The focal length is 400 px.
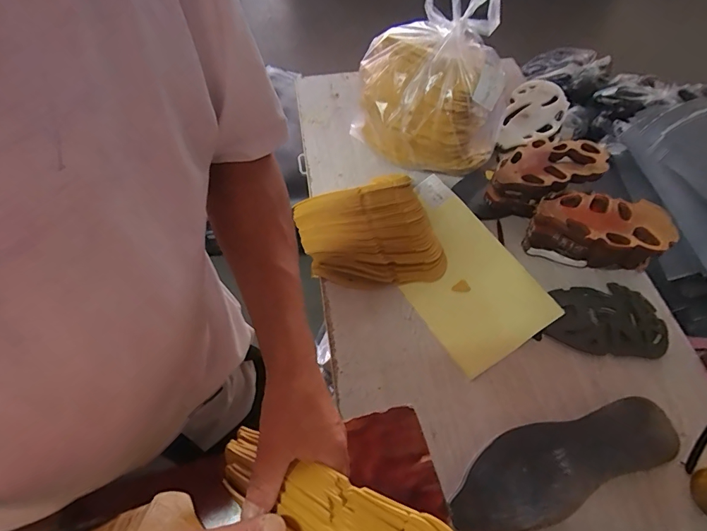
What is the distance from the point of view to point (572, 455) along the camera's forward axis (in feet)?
1.808

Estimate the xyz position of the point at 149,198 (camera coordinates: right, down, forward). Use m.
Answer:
(-0.134, -0.044, 0.267)

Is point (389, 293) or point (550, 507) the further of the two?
point (389, 293)

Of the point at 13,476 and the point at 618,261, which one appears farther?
the point at 618,261

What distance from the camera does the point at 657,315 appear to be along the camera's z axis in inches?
26.43

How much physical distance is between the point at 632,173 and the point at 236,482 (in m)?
1.412

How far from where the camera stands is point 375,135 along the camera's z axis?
2.732 ft

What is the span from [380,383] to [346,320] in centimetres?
11.7

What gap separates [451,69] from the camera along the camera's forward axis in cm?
71.7

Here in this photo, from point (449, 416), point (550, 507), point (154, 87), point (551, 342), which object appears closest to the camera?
point (154, 87)

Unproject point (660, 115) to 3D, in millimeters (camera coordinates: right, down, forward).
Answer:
(910, -445, 1201)

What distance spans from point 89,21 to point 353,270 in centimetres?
54.3

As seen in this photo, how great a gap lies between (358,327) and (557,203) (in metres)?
0.399

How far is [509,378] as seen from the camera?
62.6 cm

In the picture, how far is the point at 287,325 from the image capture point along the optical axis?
1.203 ft

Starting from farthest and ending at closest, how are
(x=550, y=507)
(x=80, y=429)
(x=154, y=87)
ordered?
(x=550, y=507) → (x=80, y=429) → (x=154, y=87)

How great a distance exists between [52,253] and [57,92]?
8.3 centimetres

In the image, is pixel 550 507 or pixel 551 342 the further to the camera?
pixel 551 342

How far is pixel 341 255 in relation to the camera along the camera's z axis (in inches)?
27.66

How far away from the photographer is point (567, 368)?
0.629 meters

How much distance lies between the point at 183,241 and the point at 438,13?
2.032 feet

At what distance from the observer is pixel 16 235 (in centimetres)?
19.9

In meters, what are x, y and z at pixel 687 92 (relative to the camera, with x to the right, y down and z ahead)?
(1.428, -0.740, 1.729)
